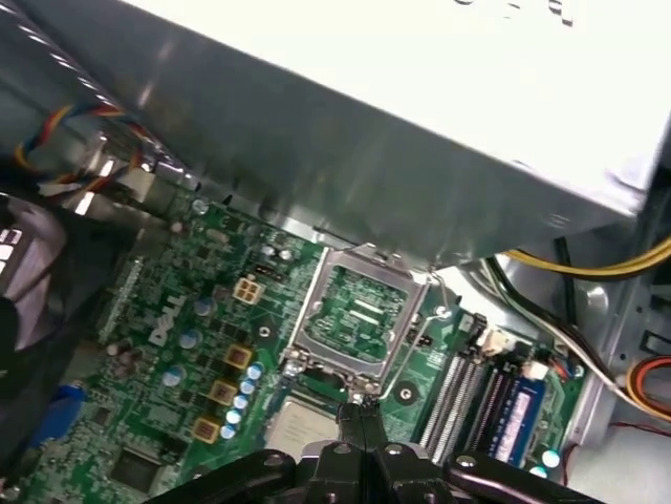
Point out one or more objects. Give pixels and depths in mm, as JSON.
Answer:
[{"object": "big grey box", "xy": [368, 127], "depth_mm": 79}]

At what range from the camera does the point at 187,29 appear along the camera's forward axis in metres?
0.071

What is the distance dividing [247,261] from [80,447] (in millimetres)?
119

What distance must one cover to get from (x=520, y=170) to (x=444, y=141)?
0.045 feet

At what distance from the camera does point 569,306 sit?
0.710 ft

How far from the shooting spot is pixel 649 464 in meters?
0.213

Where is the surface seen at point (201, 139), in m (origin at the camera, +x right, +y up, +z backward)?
(-0.046, 0.040, -0.141)

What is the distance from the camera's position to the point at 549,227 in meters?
0.087

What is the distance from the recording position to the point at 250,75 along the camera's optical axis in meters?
0.078

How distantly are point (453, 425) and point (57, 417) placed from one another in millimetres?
185

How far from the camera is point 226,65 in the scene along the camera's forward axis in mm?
78

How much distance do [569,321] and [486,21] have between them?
188 millimetres

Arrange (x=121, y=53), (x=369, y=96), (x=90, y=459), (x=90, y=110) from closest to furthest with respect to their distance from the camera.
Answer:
1. (x=369, y=96)
2. (x=121, y=53)
3. (x=90, y=110)
4. (x=90, y=459)

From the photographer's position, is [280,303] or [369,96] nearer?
[369,96]

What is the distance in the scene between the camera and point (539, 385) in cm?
18.0

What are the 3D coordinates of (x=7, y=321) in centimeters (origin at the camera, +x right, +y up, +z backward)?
(-9.2, -1.8, -11.5)

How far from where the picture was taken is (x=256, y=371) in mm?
195

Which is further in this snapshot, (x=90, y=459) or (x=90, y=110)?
(x=90, y=459)
